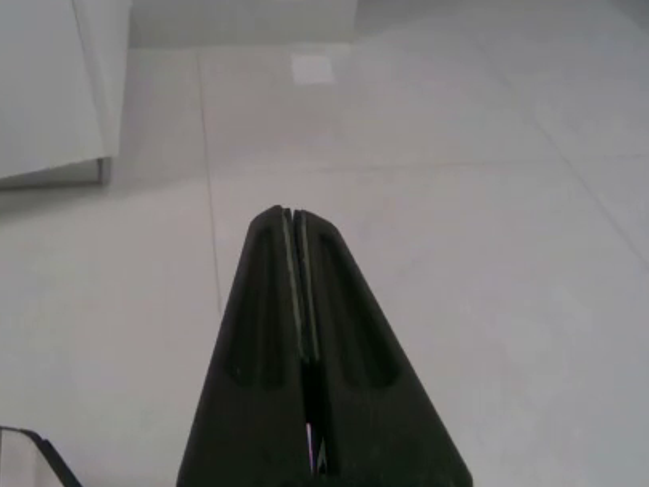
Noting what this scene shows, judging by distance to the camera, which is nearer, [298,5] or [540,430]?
[540,430]

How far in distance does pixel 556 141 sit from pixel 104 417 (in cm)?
110.5

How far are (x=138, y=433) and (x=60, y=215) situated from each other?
0.46 metres

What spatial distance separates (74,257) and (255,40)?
802 mm

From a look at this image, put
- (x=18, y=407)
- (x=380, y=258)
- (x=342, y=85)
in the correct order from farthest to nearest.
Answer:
(x=342, y=85) > (x=380, y=258) > (x=18, y=407)

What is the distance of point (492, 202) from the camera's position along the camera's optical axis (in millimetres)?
1098

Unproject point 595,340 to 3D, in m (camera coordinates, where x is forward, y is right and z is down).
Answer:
(0.921, 0.438, 0.160)

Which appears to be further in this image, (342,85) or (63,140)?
(342,85)

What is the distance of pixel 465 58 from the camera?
1444 millimetres

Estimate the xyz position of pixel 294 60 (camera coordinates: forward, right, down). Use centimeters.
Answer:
(135.1, -8.3, -47.5)

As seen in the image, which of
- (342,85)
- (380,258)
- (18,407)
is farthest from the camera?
(342,85)

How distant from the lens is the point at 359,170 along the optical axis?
110.6 centimetres

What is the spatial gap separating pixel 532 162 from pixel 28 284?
3.426 ft

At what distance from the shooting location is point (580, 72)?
4.813 ft

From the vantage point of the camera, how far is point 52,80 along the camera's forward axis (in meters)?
0.77

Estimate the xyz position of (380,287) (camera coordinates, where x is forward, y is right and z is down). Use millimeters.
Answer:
(922, 92, 77)

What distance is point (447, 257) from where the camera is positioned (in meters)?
0.99

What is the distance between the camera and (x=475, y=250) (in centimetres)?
101.2

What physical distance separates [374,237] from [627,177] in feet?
1.99

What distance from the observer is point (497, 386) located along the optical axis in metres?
0.84

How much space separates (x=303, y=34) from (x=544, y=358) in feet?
3.24

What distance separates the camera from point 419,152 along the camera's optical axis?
1.17 meters

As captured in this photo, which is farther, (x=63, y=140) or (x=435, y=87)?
(x=435, y=87)
